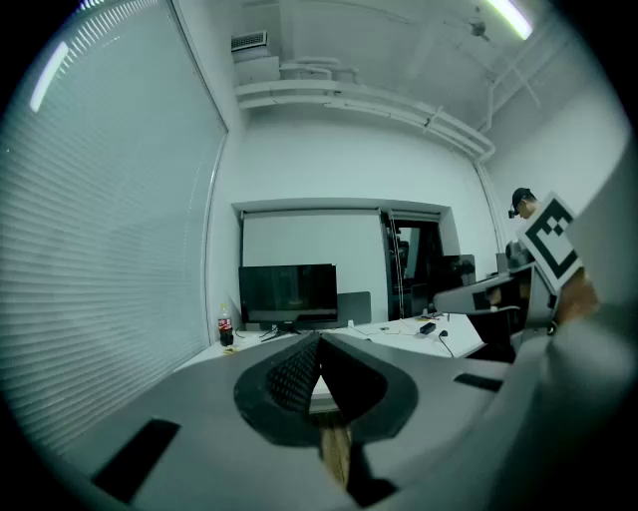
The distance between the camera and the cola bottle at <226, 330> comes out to 74 centimeters.
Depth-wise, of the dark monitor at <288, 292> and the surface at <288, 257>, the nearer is the dark monitor at <288, 292>.
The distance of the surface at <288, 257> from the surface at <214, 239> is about 60 centimeters.
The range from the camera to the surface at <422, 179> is 134 centimeters.
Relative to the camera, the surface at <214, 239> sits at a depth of 93 centimeters.
